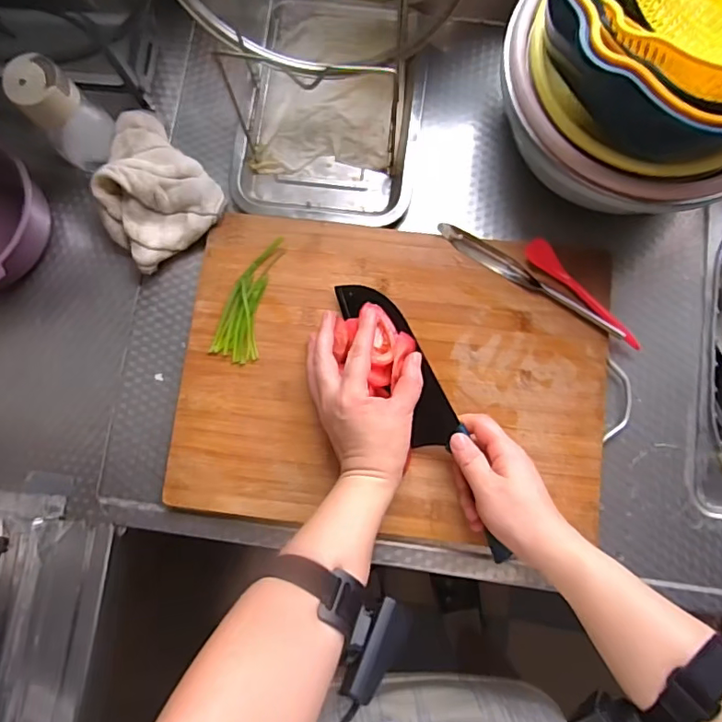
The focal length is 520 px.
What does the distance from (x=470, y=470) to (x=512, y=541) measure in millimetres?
62

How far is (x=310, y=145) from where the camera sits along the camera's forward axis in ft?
1.796

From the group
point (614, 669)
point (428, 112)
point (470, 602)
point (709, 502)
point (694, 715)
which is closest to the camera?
point (694, 715)

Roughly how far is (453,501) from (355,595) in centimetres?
15.0

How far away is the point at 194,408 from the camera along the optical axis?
496mm

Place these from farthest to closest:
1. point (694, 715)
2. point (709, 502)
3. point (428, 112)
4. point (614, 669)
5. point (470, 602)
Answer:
1. point (470, 602)
2. point (428, 112)
3. point (709, 502)
4. point (614, 669)
5. point (694, 715)

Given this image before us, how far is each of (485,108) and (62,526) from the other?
61.2cm

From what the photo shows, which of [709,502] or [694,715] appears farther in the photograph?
[709,502]

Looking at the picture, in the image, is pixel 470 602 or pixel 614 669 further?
pixel 470 602

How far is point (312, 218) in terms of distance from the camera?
1.734 ft

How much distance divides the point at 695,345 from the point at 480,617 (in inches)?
38.39

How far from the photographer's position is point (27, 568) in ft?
1.616

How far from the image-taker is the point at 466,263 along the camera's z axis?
510 millimetres

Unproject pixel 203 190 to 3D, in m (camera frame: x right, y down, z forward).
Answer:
(-0.157, -0.170, 0.516)

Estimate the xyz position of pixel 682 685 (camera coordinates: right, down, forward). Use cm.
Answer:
(19.5, 19.6, 31.3)

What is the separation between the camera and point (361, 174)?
1.796 ft

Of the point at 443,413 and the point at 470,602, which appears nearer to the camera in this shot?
the point at 443,413

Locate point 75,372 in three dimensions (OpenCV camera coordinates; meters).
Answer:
(-0.289, 0.012, 0.523)

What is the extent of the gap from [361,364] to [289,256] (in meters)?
0.152

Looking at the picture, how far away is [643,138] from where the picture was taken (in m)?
0.420

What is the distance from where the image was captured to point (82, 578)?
19.54 inches

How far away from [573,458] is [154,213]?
473 millimetres

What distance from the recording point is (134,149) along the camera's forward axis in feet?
1.750
